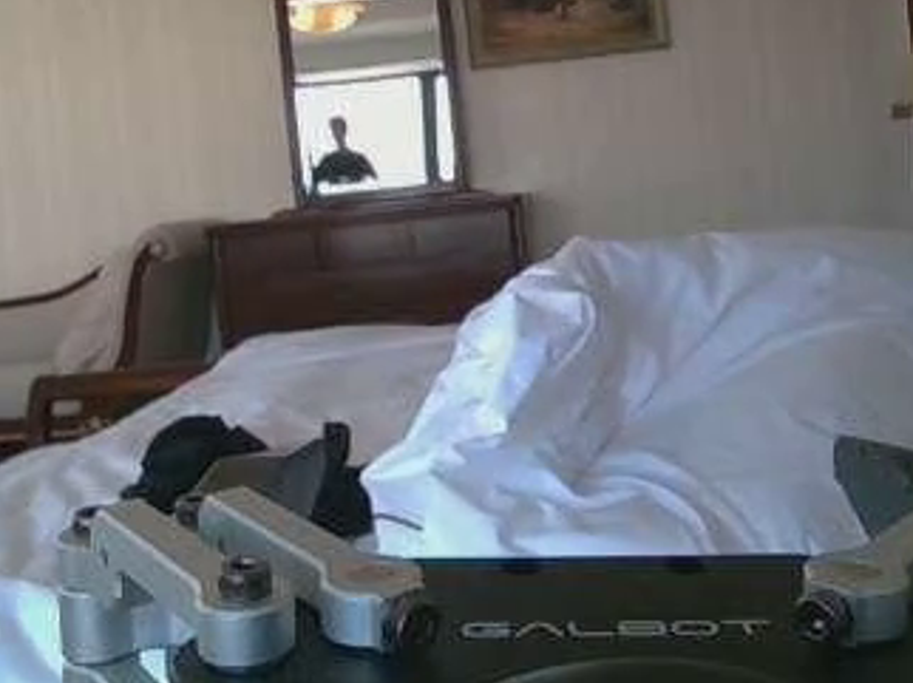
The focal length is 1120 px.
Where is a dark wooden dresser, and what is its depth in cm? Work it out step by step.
Pixel: (423, 259)
Edges: (216, 281), (526, 250)
Size in pixels = √((526 - 216)² + (281 - 250)²) = 312 px
Actual size ≈ 112.7 cm
Distance = focal length × actual size / size in pixels = 1120 × 112.7 / 312 = 404.6 cm
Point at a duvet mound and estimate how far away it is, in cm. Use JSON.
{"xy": [645, 401], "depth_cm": 114.2}
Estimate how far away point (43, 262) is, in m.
4.54
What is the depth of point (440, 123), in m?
4.41
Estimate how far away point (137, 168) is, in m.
4.51
